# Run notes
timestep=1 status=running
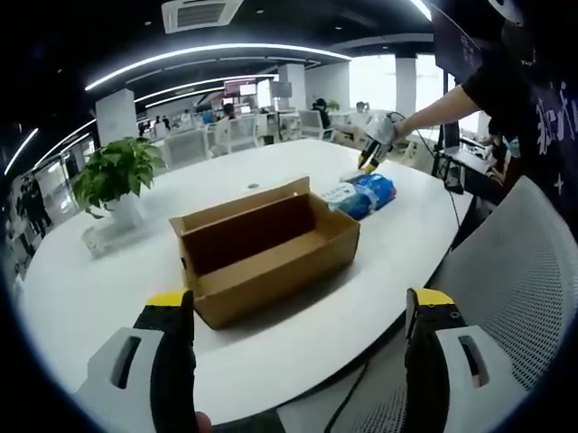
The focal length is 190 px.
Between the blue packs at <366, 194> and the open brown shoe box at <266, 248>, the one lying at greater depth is the blue packs.
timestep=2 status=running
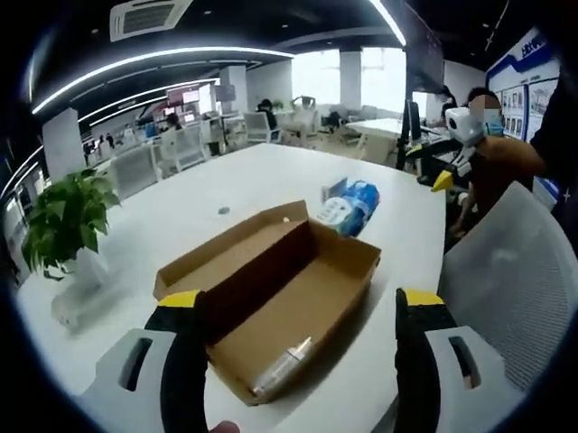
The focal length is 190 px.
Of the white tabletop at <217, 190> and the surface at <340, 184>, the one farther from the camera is the white tabletop at <217, 190>.
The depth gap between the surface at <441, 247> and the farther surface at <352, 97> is 402.8 cm.
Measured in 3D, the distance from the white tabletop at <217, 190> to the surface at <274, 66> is 662.3 cm.
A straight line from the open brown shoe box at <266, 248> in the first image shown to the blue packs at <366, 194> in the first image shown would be 28.6 cm long.
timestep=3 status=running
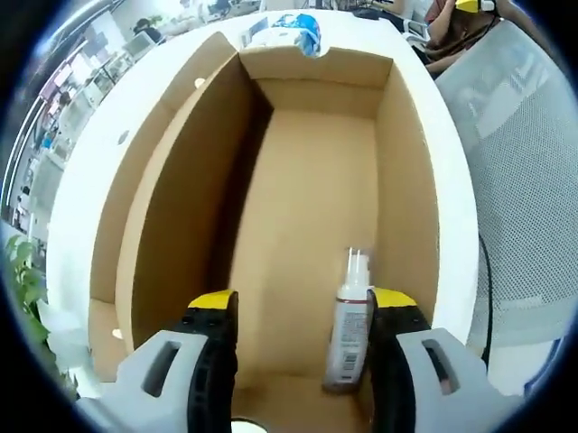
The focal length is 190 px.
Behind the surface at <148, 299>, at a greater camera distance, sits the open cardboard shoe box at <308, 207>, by 8.7 cm.
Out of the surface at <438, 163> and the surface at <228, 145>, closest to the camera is the surface at <438, 163>.
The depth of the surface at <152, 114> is 19.0 cm.
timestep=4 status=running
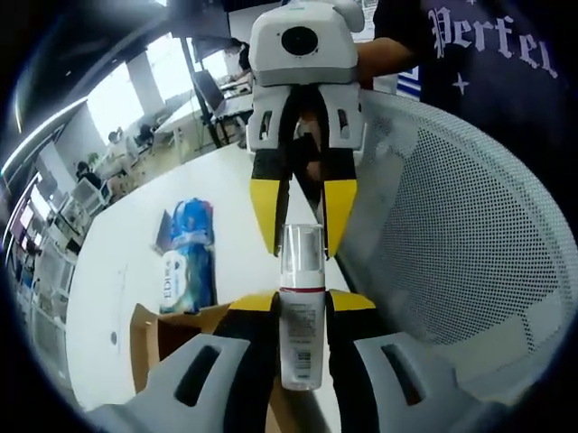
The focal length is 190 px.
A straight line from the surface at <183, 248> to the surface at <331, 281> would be 27.7 cm long.
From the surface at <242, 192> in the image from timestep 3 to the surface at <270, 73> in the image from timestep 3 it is 12.7 cm.
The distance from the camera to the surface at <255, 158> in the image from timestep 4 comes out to 12.3 cm.
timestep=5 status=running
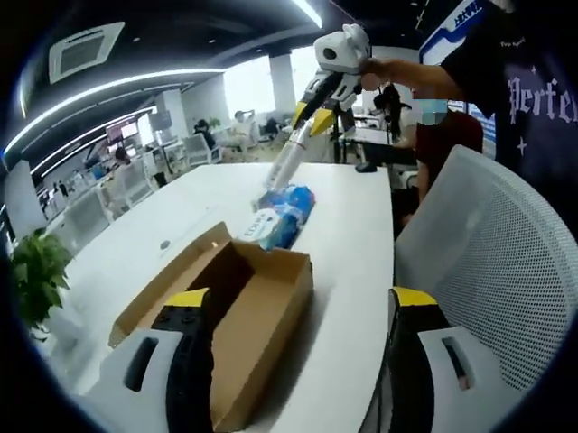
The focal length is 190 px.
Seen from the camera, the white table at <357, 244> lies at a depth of 41.5 cm.
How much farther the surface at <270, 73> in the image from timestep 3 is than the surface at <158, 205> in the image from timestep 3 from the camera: 6.1 cm.
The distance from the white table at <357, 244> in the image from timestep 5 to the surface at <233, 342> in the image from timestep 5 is 32.4 cm.
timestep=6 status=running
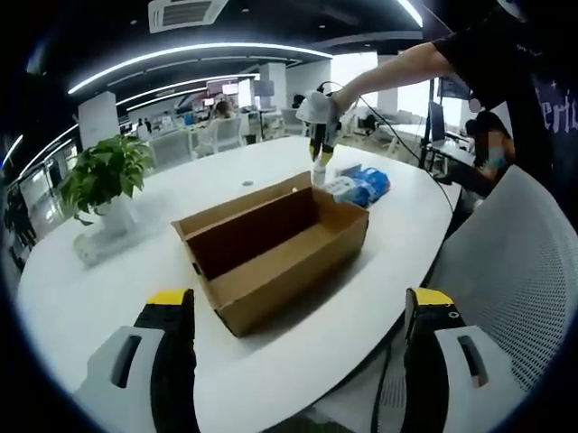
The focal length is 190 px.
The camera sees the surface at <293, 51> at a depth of 446.2 cm.
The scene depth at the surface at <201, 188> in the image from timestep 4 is 54.6 cm.
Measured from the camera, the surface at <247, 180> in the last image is 68.7 cm away.
